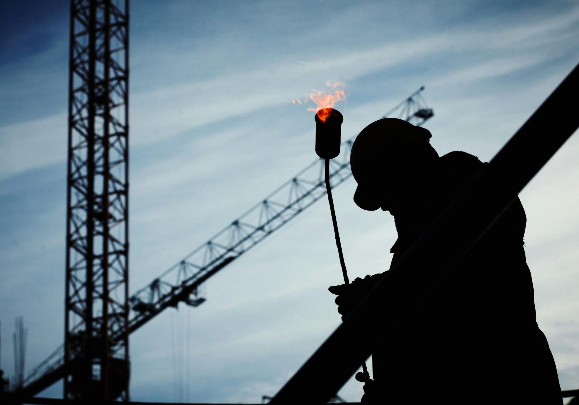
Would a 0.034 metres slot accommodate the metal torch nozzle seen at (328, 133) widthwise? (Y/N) N
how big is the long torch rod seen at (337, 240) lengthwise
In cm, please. 57.9
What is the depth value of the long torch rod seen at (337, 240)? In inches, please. 83.7
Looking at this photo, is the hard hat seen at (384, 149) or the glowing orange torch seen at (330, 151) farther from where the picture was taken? hard hat
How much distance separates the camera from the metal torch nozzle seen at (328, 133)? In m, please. 1.919
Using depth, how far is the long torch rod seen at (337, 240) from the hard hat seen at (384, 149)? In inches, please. 12.2
